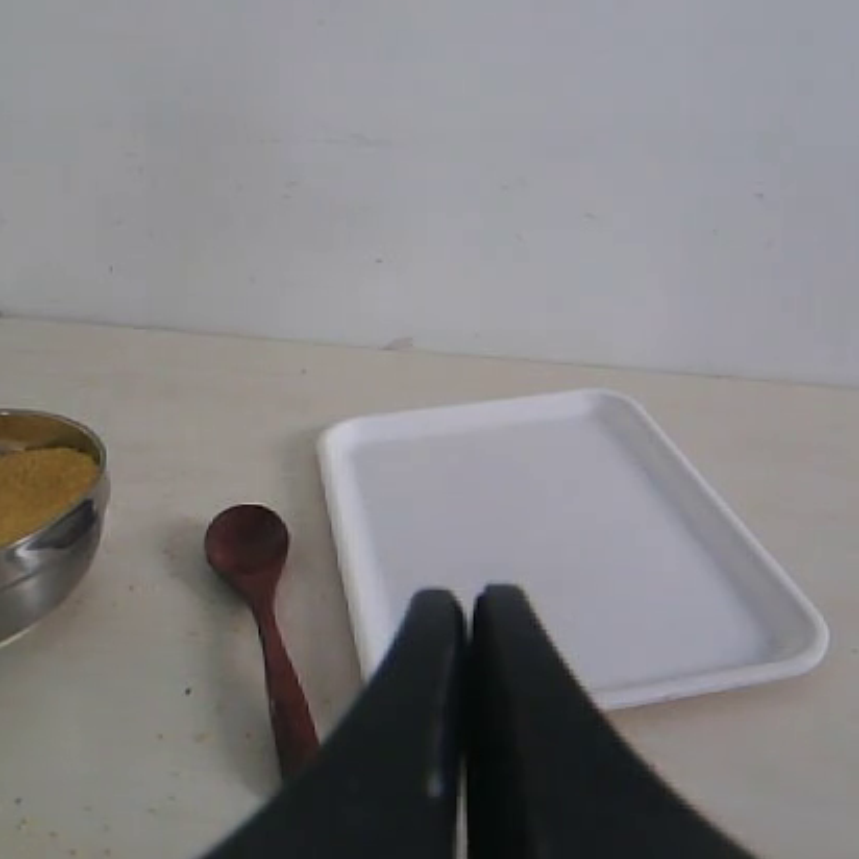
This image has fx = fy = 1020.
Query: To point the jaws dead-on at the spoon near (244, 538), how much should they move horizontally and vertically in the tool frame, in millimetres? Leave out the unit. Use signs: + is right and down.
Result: [-108, 174]
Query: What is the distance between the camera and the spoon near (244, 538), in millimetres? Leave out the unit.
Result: 504
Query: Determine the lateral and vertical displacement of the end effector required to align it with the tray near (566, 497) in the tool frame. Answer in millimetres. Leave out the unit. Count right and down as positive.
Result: [55, 180]
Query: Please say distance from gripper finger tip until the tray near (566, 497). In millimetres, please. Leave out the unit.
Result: 443
